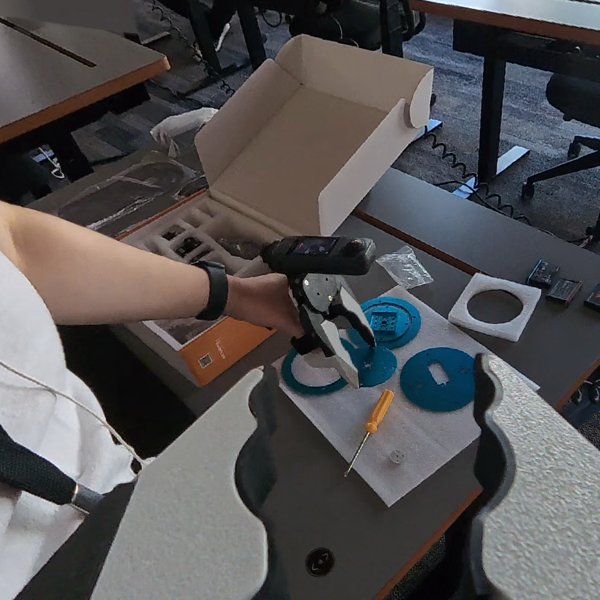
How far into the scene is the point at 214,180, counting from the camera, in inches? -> around 42.4 in
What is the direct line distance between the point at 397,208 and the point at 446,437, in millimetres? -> around 553 mm
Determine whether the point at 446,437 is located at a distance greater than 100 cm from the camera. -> no
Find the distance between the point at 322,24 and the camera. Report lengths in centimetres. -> around 226.0 cm
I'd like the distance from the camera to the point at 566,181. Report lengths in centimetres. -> around 219.9 cm
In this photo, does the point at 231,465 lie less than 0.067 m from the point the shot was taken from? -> no
